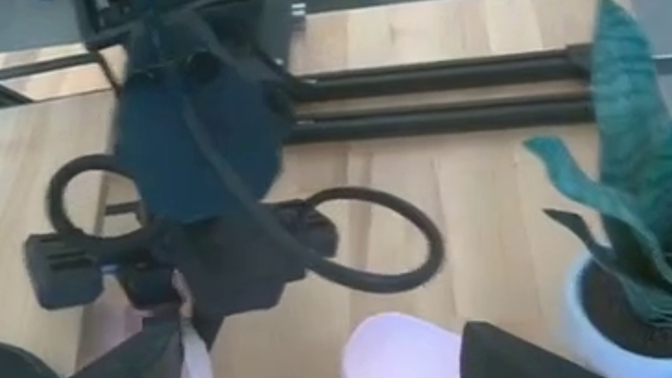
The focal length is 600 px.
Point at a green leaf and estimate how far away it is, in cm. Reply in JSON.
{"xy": [626, 96], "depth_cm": 31.4}
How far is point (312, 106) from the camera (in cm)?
60.6
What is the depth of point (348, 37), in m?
0.66
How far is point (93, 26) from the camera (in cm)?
25.8
